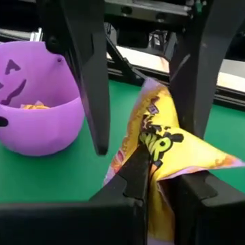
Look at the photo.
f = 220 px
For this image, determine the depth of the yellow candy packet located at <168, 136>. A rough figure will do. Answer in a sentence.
Seen from the camera, the yellow candy packet located at <168, 136> lies at a depth of 0.09 meters.

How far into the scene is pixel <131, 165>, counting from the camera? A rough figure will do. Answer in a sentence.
Seen from the camera, pixel <131, 165> lies at a depth of 0.08 meters.

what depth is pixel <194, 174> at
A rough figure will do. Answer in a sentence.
The range from the camera to pixel <194, 174> is 0.07 meters.

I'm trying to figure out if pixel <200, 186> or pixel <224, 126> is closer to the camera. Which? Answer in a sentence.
Between pixel <200, 186> and pixel <224, 126>, the one more in the foreground is pixel <200, 186>.

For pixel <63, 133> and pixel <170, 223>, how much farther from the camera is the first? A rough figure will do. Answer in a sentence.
The depth offset of pixel <63, 133> relative to pixel <170, 223> is 0.26 meters.

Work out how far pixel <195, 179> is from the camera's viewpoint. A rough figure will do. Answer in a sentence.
Along the camera's viewing axis, pixel <195, 179> is 0.07 meters out.

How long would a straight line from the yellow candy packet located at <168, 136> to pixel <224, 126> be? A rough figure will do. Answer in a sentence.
From the yellow candy packet located at <168, 136> to pixel <224, 126> it is 0.51 meters.

